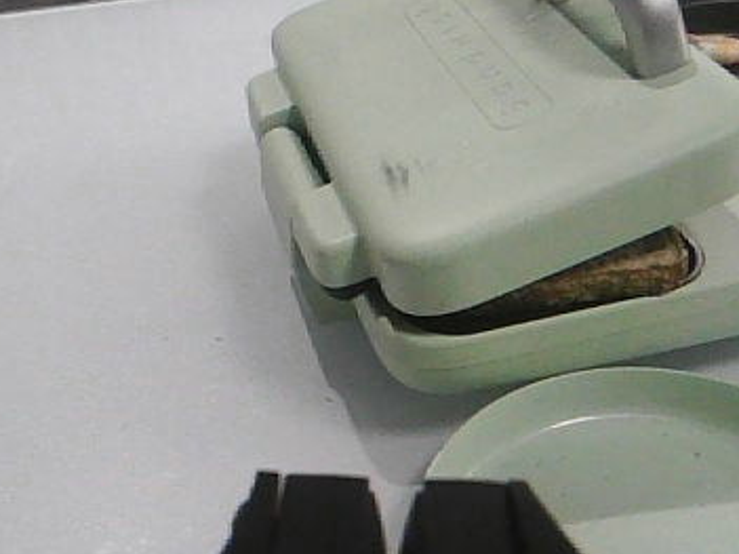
Is it point 386,83 or point 643,180 that's closer to the camera?
point 643,180
What distance is there between point 645,525 and point 643,180?
about 13.2 cm
At what distance from the camera does point 514,430 appear?
about 42.6 cm
Camera-wise, point 645,525 or point 723,1, which is closer?
point 645,525
Find the distance between point 605,57 and the camera.
about 44.5 cm
Report the depth value at point 474,287.
about 39.5 cm
What's the spatial distance between point 723,1 and point 514,430?
about 34.1 cm
